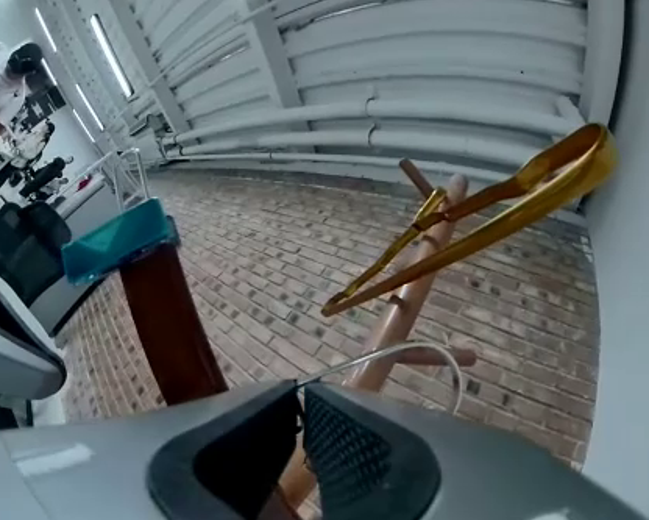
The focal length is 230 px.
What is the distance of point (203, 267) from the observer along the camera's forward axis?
3.801 ft

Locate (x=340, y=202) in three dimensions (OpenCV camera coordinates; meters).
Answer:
(0.092, -0.317, 1.279)

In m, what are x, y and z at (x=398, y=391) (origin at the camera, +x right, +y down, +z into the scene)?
(0.214, 0.367, 0.602)

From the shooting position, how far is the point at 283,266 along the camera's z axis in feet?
3.40

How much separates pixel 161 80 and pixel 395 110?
286.5 centimetres

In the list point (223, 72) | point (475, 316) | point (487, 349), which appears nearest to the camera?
point (487, 349)

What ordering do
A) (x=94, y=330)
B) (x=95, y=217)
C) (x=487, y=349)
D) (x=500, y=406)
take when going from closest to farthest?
(x=500, y=406) < (x=487, y=349) < (x=94, y=330) < (x=95, y=217)

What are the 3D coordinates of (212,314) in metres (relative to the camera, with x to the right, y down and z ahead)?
(-0.479, 0.235, 0.930)

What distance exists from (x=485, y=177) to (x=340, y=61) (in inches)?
43.48

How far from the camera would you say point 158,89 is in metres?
2.06

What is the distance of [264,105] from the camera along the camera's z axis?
1782mm

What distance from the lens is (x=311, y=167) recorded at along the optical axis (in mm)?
1616

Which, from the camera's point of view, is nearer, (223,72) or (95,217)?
(95,217)

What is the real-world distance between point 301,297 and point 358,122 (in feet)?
3.37

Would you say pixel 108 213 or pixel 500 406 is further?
pixel 108 213

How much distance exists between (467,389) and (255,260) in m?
0.99

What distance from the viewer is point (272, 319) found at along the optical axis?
2.814ft

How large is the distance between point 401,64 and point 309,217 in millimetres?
1026

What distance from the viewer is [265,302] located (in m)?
0.92

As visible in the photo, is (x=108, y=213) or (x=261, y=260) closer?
(x=261, y=260)

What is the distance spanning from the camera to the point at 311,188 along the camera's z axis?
146.3 cm

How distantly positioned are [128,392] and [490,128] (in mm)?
2003

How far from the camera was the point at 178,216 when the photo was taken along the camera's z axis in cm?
168.6
